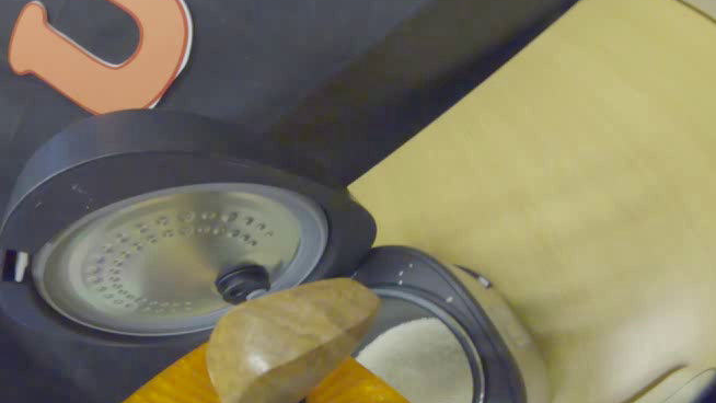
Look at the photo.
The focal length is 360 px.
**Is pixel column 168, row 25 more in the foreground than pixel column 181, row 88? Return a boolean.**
true

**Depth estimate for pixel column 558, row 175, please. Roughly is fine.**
~36 cm

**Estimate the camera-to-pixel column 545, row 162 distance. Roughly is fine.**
~38 cm

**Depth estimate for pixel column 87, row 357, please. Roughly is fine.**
~53 cm

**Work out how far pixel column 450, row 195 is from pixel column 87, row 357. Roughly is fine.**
~78 cm

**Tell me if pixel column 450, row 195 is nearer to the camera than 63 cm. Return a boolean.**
true

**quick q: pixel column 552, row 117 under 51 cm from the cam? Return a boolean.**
true

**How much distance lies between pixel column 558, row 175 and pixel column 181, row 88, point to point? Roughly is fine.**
~48 cm

